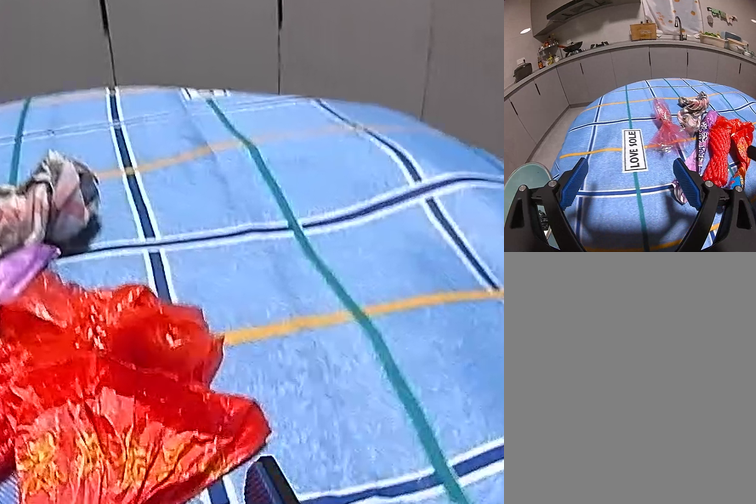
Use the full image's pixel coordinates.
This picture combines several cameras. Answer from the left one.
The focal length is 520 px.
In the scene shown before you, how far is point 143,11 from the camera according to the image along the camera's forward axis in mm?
1201

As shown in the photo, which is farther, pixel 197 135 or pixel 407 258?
pixel 197 135

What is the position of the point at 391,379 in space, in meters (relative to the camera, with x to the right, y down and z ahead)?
(0.055, 0.046, 0.193)

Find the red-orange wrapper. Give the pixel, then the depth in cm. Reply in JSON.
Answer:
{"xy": [110, 453], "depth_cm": 13.5}

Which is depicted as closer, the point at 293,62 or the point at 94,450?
the point at 94,450

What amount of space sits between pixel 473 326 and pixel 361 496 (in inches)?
3.90

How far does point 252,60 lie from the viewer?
1.312 metres

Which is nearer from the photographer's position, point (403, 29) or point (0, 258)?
point (0, 258)

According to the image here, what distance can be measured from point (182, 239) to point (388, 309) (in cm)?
11.2

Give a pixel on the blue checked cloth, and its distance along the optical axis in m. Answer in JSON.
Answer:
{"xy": [415, 259], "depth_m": 0.256}

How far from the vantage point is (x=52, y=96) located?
17.82 inches

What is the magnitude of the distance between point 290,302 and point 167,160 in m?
0.151

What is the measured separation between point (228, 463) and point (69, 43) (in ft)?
4.250

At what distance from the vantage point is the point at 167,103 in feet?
1.382

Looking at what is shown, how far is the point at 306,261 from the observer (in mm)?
256

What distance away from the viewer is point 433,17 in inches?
50.23

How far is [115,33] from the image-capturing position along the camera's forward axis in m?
1.222

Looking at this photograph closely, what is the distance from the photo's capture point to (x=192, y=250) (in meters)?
0.265

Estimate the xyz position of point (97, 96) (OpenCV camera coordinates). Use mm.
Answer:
(-131, -144, 447)
